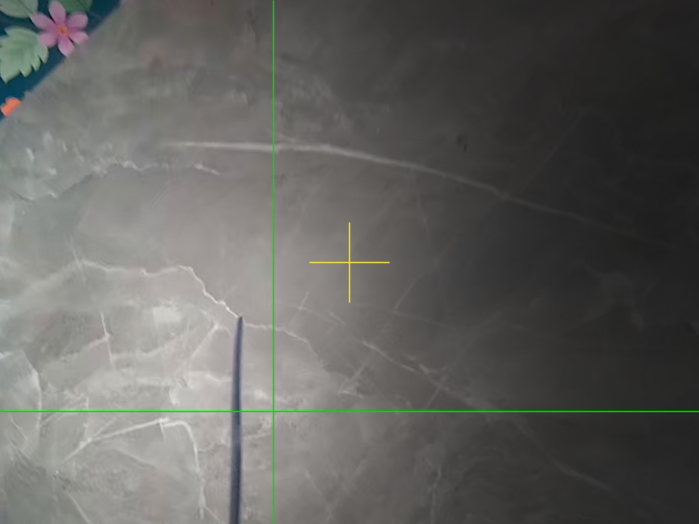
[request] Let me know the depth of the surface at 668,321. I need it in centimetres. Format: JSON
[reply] {"estimate_cm": 25.8}
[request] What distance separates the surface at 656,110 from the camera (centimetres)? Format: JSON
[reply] {"estimate_cm": 28.3}
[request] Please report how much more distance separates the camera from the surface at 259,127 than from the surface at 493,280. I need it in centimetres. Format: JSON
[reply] {"estimate_cm": 9.8}
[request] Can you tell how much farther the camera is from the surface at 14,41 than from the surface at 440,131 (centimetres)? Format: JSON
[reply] {"estimate_cm": 21.2}
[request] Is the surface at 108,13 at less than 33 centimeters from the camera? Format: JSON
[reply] {"estimate": false}
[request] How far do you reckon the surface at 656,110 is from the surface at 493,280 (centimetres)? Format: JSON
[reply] {"estimate_cm": 9.2}
